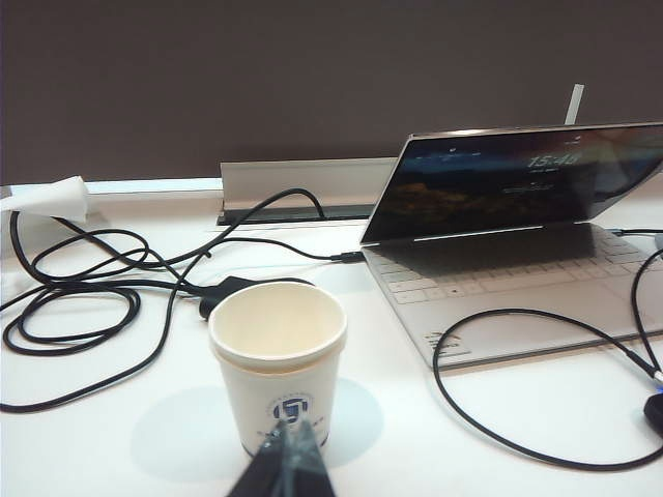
Q1. Find the depth of the paper cup at x=281, y=361. Roughly is fine.
A1. Around 22 cm

Q2. I need the actual distance from pixel x=616, y=217 to the paper cup at x=281, y=361, not the on-screen one. Roughly is fine.
A2. Around 56 cm

Q3. Which is closer to the camera if you compare pixel x=10, y=265 and pixel x=616, y=217?
A3. Pixel x=10, y=265

